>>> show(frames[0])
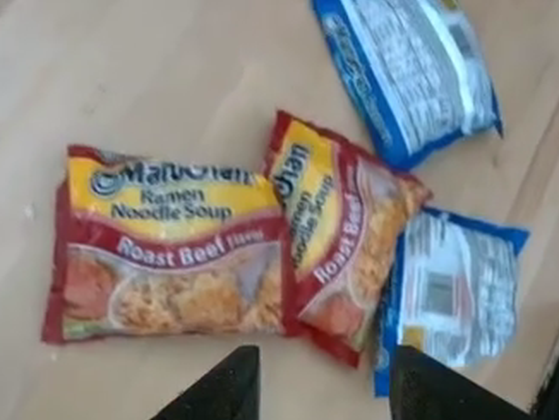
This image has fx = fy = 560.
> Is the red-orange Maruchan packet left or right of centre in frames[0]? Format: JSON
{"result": "left"}
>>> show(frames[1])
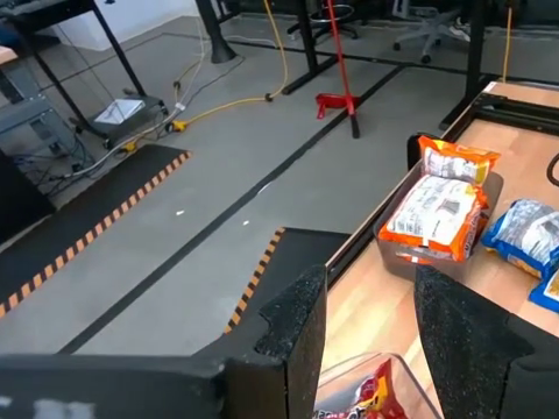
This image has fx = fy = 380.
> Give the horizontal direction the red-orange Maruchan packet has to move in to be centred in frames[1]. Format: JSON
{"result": "left"}
